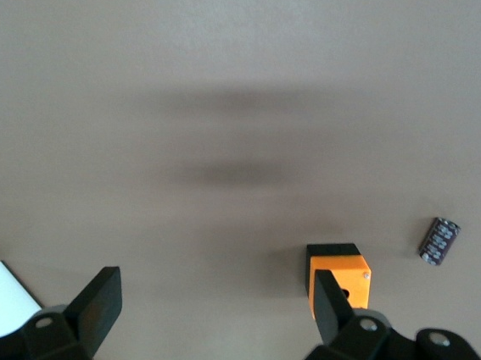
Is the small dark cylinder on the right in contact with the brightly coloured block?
No, they are apart.
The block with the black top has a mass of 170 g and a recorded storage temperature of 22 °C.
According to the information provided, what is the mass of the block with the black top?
170 g
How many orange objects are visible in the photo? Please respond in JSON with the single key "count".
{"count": 1}
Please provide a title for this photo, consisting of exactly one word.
Robotics
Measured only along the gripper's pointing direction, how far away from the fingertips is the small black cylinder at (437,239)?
About 27.5 centimeters
